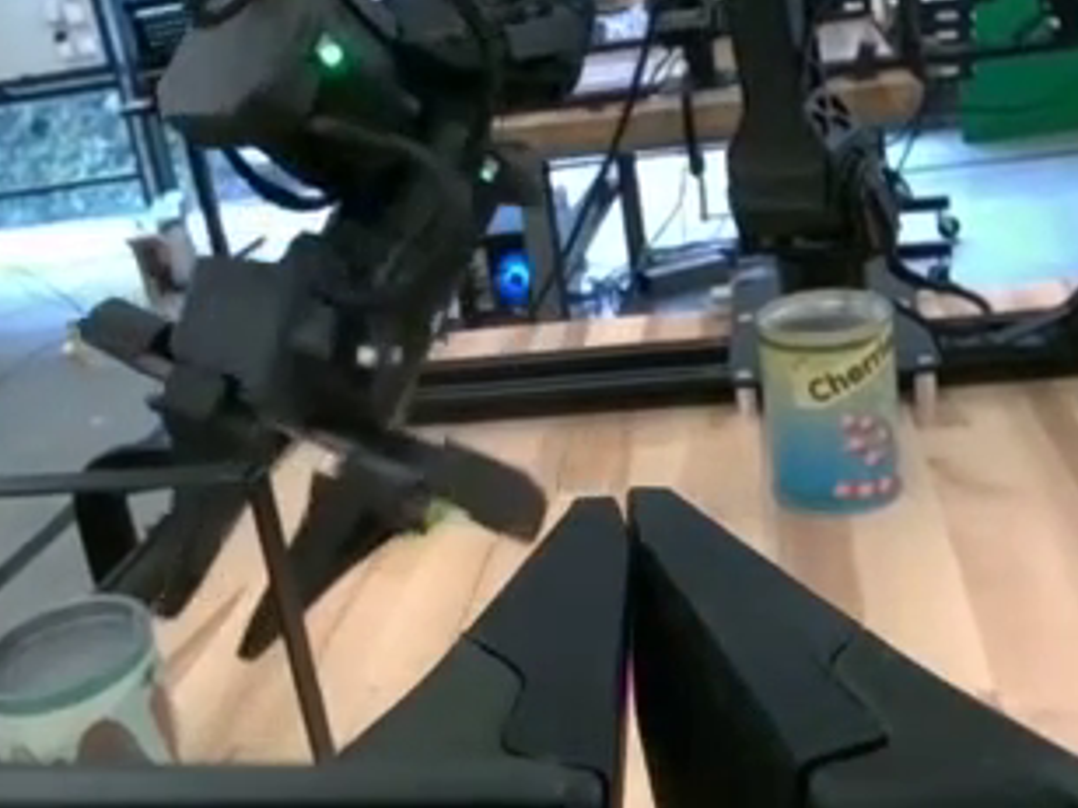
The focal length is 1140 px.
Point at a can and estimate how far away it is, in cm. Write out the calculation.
Pixel: (831, 327)
Edges: (823, 290), (837, 510)
Size in the image = √((837 − 823)² + (510 − 290)²) = 220 px
Real size ≈ 11.1 cm
Depth = focal length × real size / size in the image = 1140 × 11.1 / 220 = 57.5 cm
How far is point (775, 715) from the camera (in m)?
0.064
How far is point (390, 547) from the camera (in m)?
0.614
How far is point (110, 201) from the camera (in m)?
4.676
